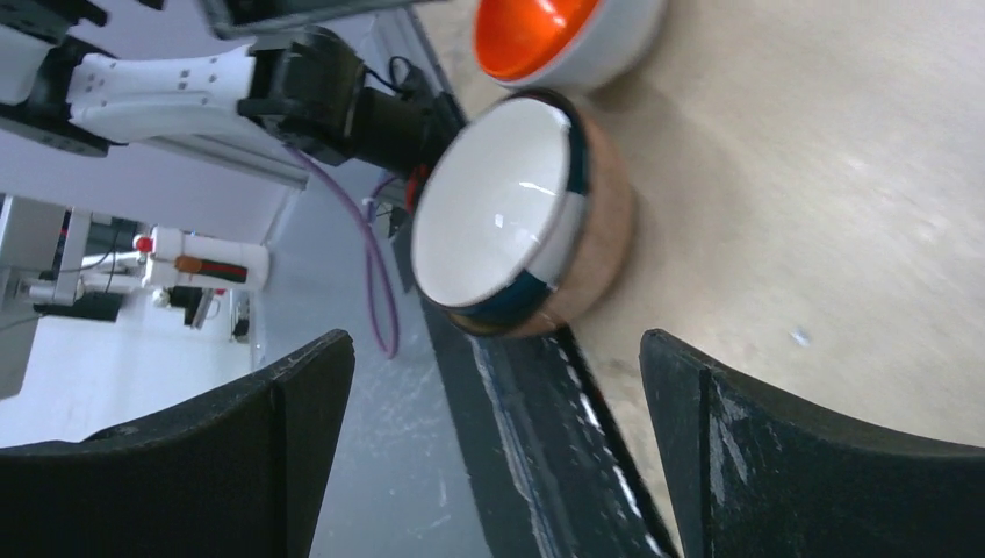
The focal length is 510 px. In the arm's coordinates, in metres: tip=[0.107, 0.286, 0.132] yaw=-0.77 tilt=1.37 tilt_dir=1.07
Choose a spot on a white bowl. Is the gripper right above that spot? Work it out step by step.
White bowl: at (497, 200)
Where the gripper would land: (714, 377)
Error right in the image ≈ -0.066 m
Error up in the image ≈ 0.093 m
Image right, in the arm's axes = (cos(yaw), sin(yaw)) = (cos(-0.77), sin(-0.77)) = (0.718, -0.696)
Image up, in the arm's axes = (-sin(yaw), cos(yaw)) = (0.696, 0.718)
Move = error right × image right + error up × image up = -0.066 × (0.718, -0.696) + 0.093 × (0.696, 0.718) = (0.017, 0.113) m
Goal = tip + move = (0.107, 0.286) + (0.017, 0.113) = (0.124, 0.399) m
Distance to move = √(0.017² + 0.113²) = 0.114 m
Lined up (within 0.02 m)? 0.114 ≥ 0.02, so no
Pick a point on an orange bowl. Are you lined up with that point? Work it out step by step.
Orange bowl: at (524, 28)
Where the gripper would land: (714, 377)
Error right in the image ≈ -0.054 m
Error up in the image ≈ 0.204 m
Image right, in the arm's axes = (cos(yaw), sin(yaw)) = (cos(-0.77), sin(-0.77)) = (0.718, -0.696)
Image up, in the arm's axes = (-sin(yaw), cos(yaw)) = (0.696, 0.718)
Move = error right × image right + error up × image up = -0.054 × (0.718, -0.696) + 0.204 × (0.696, 0.718) = (0.103, 0.184) m
Goal = tip + move = (0.107, 0.286) + (0.103, 0.184) = (0.210, 0.470) m
Distance to move = √(0.103² + 0.184²) = 0.211 m
Lined up (within 0.02 m)? 0.211 ≥ 0.02, so no
